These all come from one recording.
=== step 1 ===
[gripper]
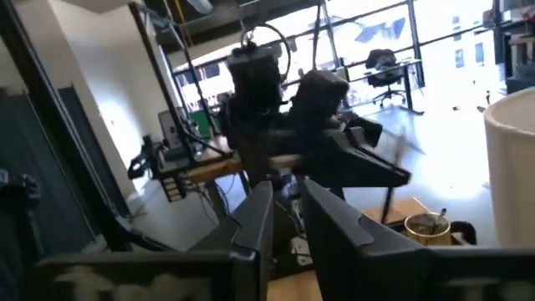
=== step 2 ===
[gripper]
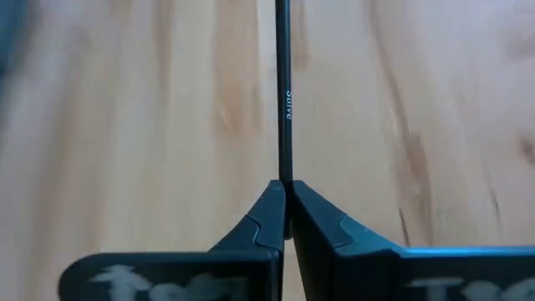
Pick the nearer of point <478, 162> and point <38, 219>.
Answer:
point <478, 162>
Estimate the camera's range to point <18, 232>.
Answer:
0.7 ft
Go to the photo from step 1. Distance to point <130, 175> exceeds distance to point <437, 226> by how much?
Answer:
3.3 ft
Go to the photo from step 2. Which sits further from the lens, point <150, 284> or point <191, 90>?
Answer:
point <191, 90>
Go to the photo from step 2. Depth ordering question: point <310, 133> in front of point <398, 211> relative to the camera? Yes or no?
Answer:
no
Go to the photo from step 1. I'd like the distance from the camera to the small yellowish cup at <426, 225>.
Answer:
1.8 ft
